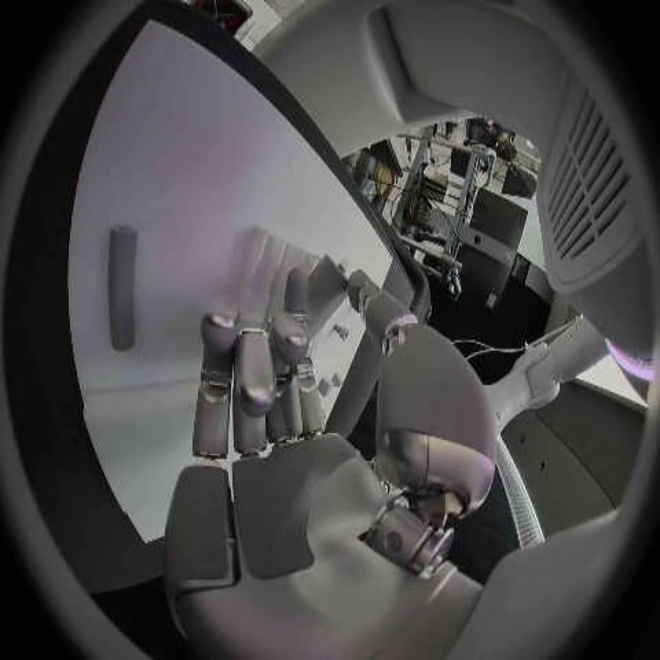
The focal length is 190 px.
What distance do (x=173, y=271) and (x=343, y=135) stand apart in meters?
0.25

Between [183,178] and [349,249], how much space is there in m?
0.18

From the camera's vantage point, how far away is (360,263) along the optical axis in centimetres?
24.7

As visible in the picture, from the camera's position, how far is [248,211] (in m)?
0.11

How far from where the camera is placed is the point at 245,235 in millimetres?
113

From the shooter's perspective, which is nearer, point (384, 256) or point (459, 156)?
point (384, 256)

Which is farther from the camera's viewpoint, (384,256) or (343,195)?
(384,256)

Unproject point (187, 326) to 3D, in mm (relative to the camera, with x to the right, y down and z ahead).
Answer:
(-93, -1, 104)

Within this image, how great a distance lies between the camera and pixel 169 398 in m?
0.10

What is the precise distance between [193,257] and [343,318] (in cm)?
20.0

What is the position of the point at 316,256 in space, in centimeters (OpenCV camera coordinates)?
(-0.8, -5.8, 17.6)

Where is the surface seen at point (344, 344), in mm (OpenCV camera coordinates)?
(32, 21, 308)

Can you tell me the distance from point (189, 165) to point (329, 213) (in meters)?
0.12

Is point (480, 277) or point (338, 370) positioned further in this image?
point (480, 277)

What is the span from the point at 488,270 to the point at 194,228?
1.27 metres

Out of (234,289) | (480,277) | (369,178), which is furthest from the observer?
(369,178)

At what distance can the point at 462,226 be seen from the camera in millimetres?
850

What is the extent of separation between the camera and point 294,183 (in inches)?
4.86

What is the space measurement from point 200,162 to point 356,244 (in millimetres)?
185

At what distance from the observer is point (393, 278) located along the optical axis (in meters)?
0.39

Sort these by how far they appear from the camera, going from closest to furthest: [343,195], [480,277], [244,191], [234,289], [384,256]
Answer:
[244,191] → [234,289] → [343,195] → [384,256] → [480,277]

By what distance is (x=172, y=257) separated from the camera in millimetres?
81

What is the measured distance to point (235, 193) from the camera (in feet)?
0.31
